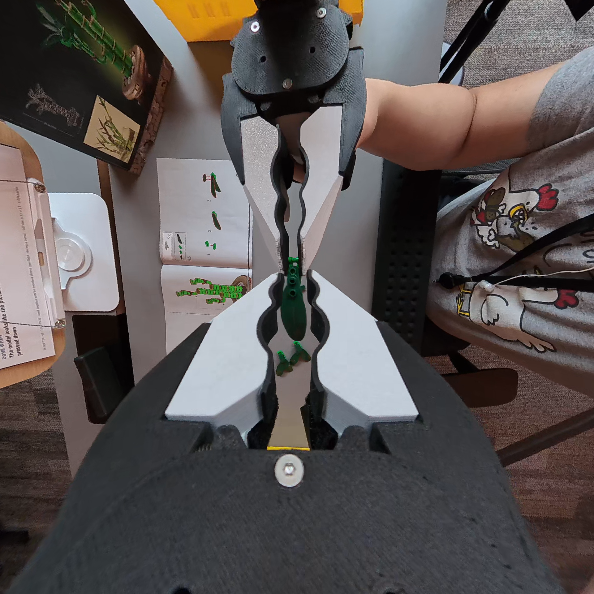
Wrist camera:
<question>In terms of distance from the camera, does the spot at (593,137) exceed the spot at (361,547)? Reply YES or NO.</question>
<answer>YES</answer>
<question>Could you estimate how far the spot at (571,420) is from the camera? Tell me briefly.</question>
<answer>51.0 inches from the camera.</answer>
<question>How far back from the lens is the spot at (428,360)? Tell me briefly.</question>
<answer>Close to 50.1 inches.</answer>
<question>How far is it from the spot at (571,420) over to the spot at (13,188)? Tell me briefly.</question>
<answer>Around 86.0 inches.</answer>
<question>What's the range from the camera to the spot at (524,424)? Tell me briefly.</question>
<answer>The depth is 52.3 inches.</answer>
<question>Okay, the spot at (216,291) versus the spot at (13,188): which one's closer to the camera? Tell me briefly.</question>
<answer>The spot at (13,188) sits closer.</answer>
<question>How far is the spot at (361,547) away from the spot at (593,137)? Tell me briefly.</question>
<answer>~16.6 inches</answer>
